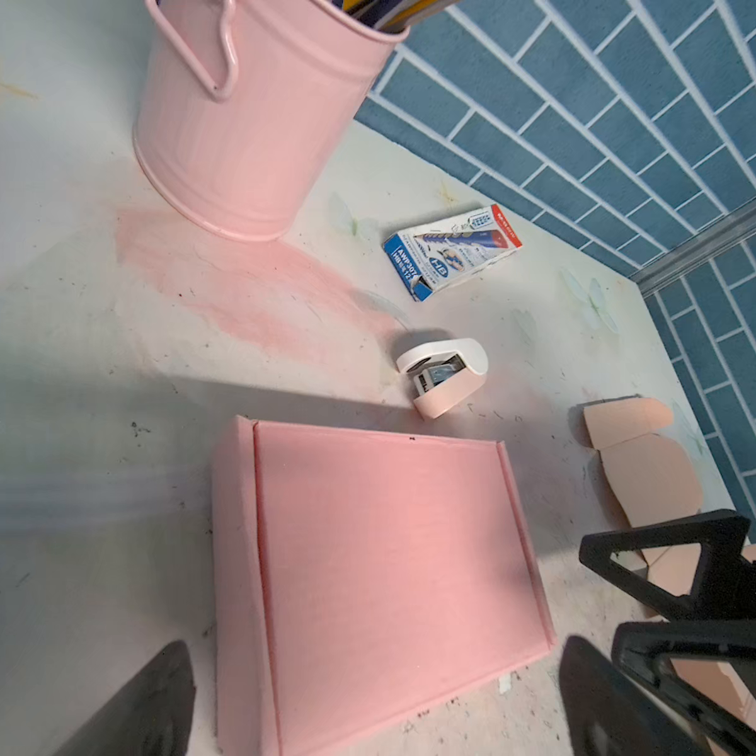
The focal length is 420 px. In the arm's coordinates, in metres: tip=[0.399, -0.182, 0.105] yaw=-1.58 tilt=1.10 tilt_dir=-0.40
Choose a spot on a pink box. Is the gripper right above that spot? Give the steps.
Pink box: at (382, 602)
Going straight down, the gripper lands at: (268, 662)
Offset right in the picture ~ 0.045 m
Offset up in the picture ~ 0.018 m
Picture right, in the arm's axes = (cos(yaw), sin(yaw)) = (cos(-1.58), sin(-1.58)) = (-0.009, -1.000)
Picture up, in the arm's axes = (-sin(yaw), cos(yaw)) = (1.000, -0.009)
Move = offset right * picture right + offset up * picture up = 0.045 * (-0.009, -1.000) + 0.018 * (1.000, -0.009) = (0.018, -0.045) m
Target = tip + move = (0.399, -0.182) + (0.018, -0.045) = (0.417, -0.227) m
Length of the move = sqrt(0.018**2 + (-0.045)**2) = 0.048 m
Lined up (within 0.02 m)? 0.048 >= 0.02, so no
